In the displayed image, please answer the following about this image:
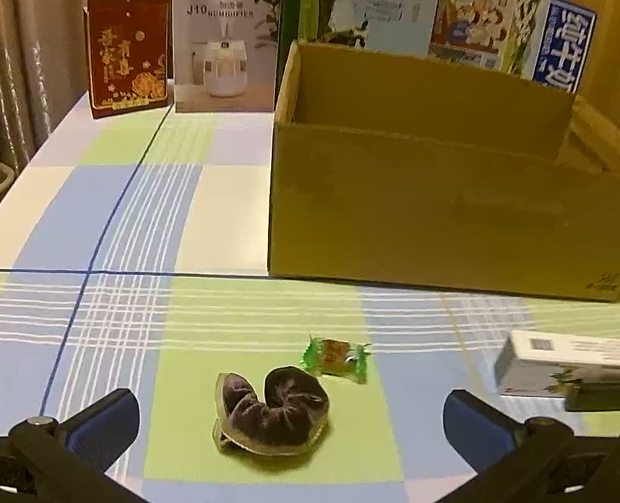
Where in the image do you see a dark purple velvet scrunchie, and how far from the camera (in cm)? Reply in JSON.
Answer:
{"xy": [270, 412], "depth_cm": 22.7}

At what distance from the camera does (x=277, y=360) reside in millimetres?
304

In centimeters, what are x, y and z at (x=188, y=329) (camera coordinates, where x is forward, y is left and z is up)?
(31.6, 8.5, -5.4)

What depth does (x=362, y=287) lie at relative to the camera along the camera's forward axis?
369 mm

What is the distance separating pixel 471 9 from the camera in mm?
577

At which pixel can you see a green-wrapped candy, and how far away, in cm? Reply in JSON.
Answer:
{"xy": [336, 357], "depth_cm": 29.5}

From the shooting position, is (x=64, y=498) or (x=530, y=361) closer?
(x=64, y=498)

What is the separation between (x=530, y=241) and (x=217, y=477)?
0.916ft

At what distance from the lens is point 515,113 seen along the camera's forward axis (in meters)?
0.479

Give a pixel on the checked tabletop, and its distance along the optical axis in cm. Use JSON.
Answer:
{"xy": [117, 234], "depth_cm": 38.8}

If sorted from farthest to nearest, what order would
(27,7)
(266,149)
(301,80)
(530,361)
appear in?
1. (27,7)
2. (266,149)
3. (301,80)
4. (530,361)

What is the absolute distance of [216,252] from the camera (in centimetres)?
38.2

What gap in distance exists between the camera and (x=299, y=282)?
366 mm

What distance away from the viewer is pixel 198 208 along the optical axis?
42.8cm

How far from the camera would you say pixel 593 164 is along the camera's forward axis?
42.9 centimetres

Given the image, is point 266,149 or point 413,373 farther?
point 266,149

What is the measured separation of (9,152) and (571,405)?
1.764 meters

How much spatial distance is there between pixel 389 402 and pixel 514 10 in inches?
23.27

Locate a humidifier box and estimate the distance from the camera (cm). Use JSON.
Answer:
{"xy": [225, 43], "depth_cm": 53.9}

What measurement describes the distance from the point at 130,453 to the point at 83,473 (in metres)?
0.193

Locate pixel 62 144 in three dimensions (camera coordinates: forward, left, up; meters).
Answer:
(0.505, 0.301, 0.135)
